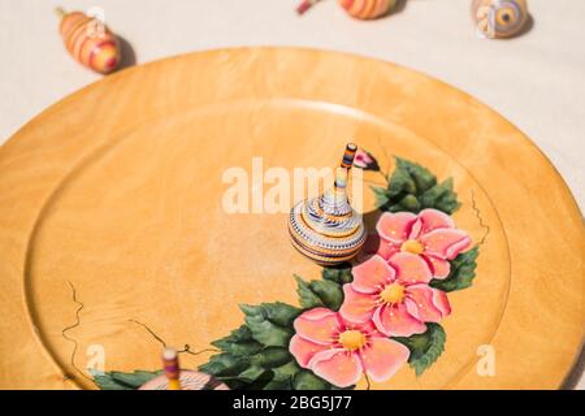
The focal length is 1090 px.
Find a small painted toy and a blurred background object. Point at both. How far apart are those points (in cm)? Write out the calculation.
Small painted toy: pixel (329, 221), depth ≈ 56.2 cm
Blurred background object: pixel (90, 40), depth ≈ 68.4 cm
Offset across the image ≈ 18.3 cm
Depth offset = 68.4 − 56.2 = 12.2 cm
Distance = √(offset across the image² + depth offset²) = √(18.3² + 12.2²) = 22.0 cm
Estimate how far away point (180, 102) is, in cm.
65.5
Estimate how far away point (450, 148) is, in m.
0.632
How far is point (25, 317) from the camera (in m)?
0.539
